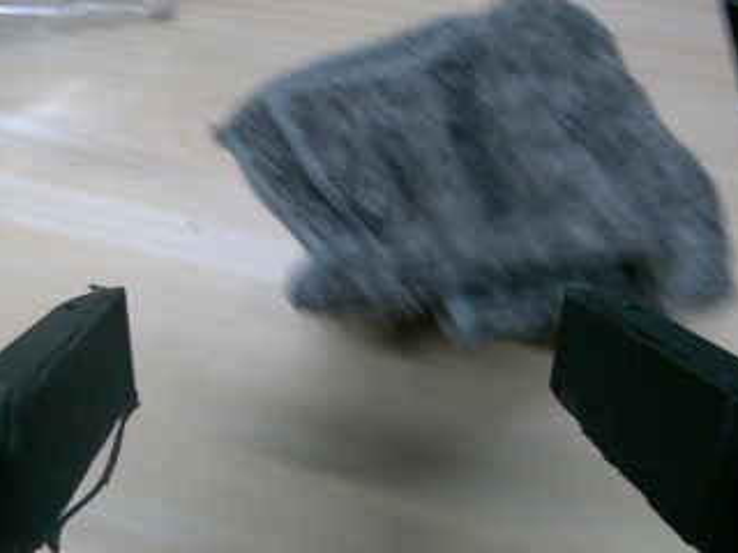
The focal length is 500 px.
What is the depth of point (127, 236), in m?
0.176
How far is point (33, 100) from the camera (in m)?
0.211
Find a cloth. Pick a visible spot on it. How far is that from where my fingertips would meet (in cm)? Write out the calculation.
Where the fingertips would meet: pixel (339, 305), depth: about 11.2 cm
Cloth: pixel (490, 173), depth: about 14.4 cm
Ahead = object depth - fingertip depth = 14.4 - 11.2 = 3.2 cm
Right of the fingertips: about 4.6 cm
Down from the fingertips: about -3.6 cm
Total distance = sqrt(ahead^2 + right^2 + down^2) = sqrt(3.2^2 + 4.6^2 + (-3.6)^2) = 6.7 cm
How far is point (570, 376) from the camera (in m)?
0.090
